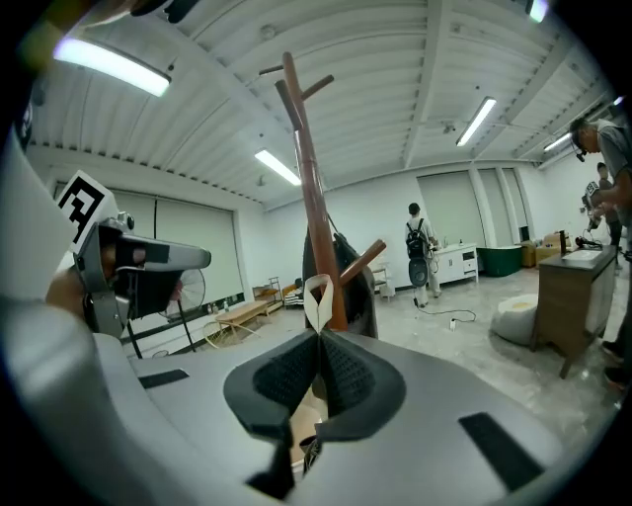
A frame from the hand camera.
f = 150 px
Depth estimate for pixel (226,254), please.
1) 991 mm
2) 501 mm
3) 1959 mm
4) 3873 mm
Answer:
4
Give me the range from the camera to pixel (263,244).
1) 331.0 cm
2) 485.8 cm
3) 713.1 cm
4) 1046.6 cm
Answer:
2
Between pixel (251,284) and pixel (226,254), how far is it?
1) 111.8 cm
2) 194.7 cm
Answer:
1
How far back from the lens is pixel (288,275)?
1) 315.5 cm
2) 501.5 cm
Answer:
2
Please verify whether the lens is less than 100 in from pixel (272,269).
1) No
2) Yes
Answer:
1
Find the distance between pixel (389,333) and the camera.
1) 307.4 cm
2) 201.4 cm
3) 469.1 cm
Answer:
2
